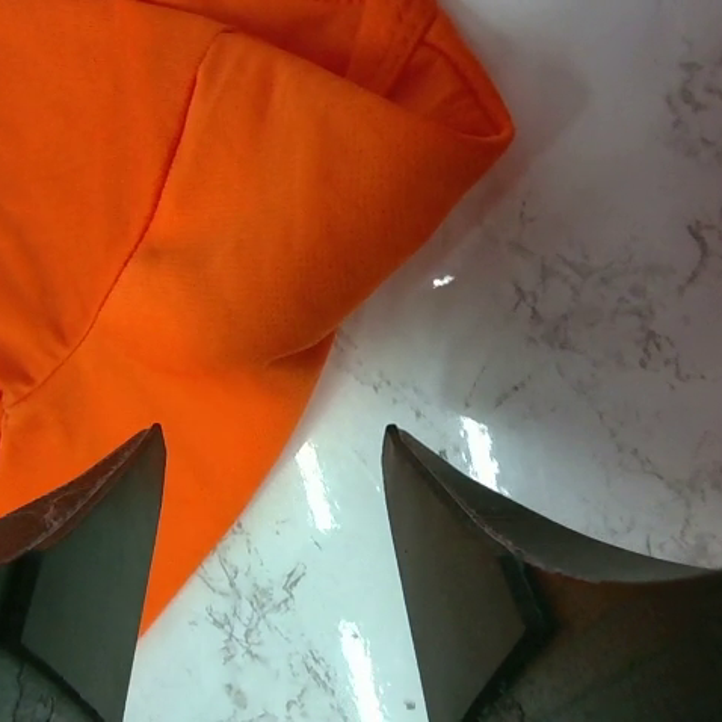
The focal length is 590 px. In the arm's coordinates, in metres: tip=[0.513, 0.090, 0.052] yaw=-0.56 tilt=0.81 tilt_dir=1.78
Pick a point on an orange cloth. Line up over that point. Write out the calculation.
Orange cloth: pixel (169, 186)
Spot straight below the gripper: (349, 396)
Error right in the image ≈ -0.050 m
Error up in the image ≈ 0.061 m
Image right, in the arm's axes = (cos(yaw), sin(yaw)) = (cos(-0.56), sin(-0.56)) = (0.847, -0.531)
Image up, in the arm's axes = (-sin(yaw), cos(yaw)) = (0.531, 0.847)
Move = error right · image right + error up · image up = -0.050 · (0.847, -0.531) + 0.061 · (0.531, 0.847) = (-0.010, 0.078) m
Target = tip + move = (0.513, 0.090) + (-0.010, 0.078) = (0.503, 0.168) m
Length of the move = √((-0.010)² + 0.078²) = 0.079 m
Lined up to begin with (within 0.02 m)? 0.079 ≥ 0.02, so no
